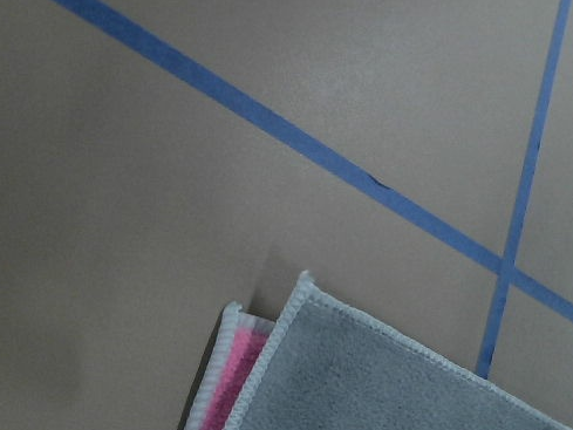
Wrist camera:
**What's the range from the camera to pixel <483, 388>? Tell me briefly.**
275 mm.

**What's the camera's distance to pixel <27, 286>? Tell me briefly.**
Estimated at 184 mm.

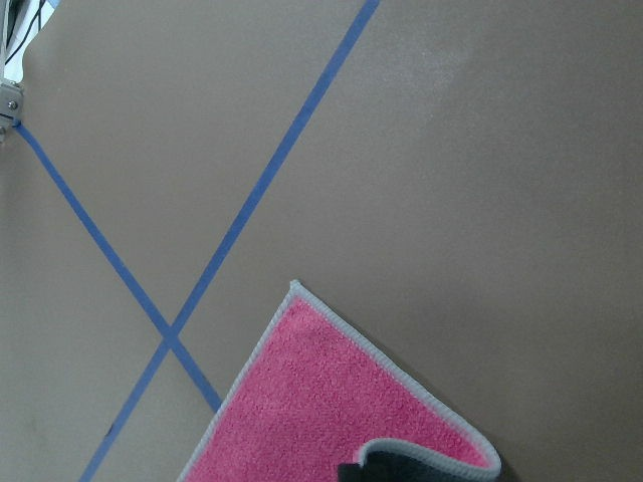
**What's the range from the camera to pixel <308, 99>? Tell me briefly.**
295 mm.

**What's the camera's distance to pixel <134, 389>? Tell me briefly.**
Estimated at 346 mm.

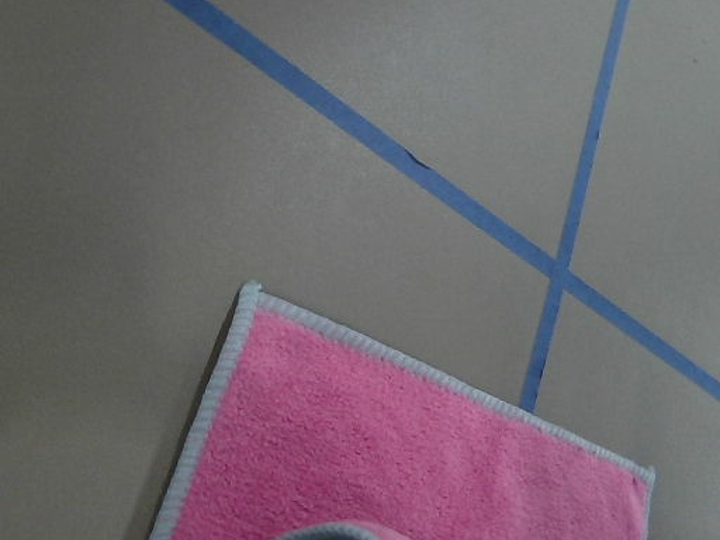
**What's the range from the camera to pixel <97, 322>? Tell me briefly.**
197 mm.

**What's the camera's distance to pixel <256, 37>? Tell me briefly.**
Estimated at 236 mm.

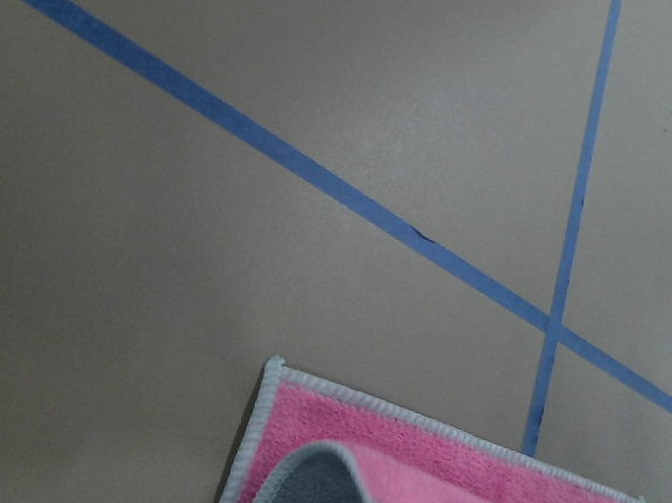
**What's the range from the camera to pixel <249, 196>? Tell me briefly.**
213 mm.

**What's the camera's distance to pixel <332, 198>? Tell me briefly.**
Estimated at 232 mm.

